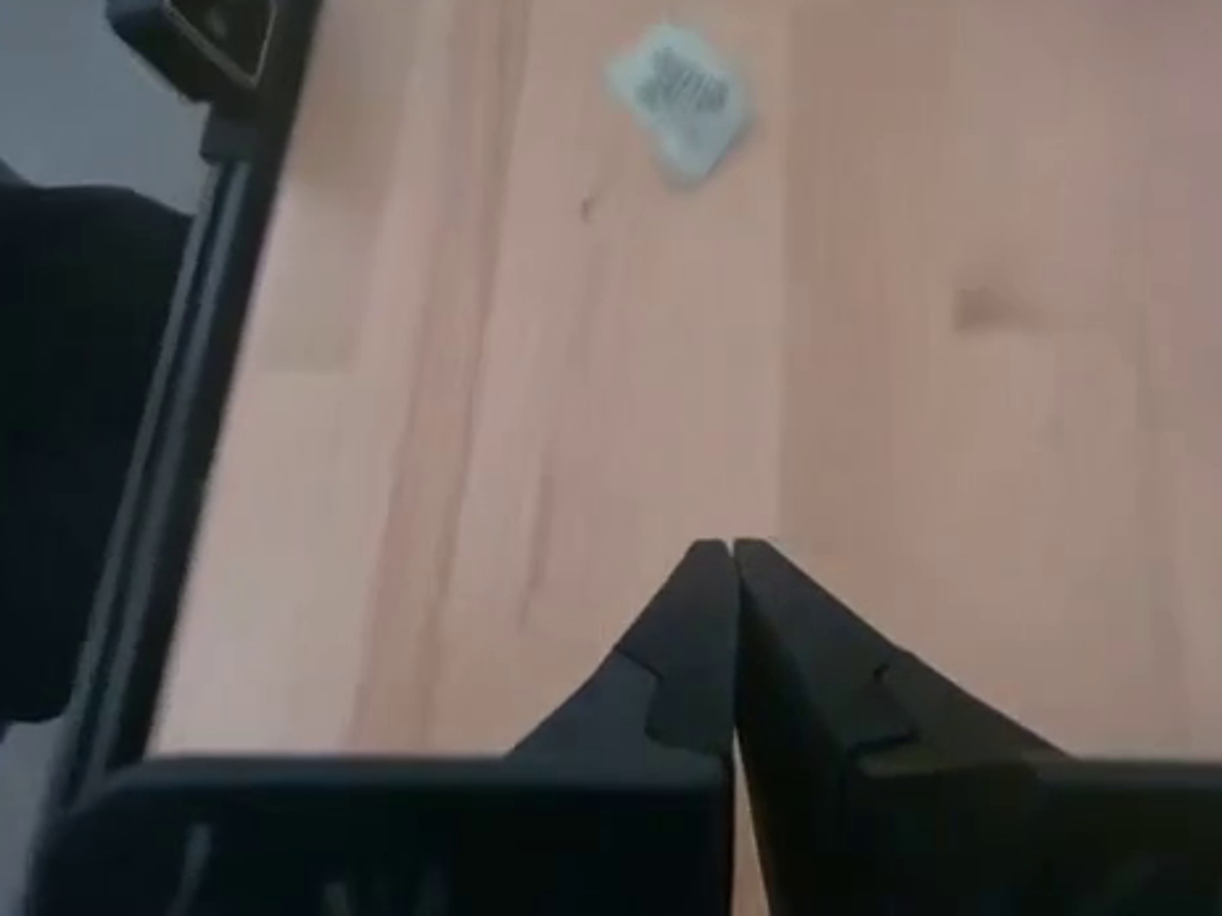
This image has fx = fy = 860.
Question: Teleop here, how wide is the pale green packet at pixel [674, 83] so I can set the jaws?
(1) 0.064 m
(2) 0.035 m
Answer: (2)

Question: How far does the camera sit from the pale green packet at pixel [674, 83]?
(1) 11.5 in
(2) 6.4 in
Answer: (1)

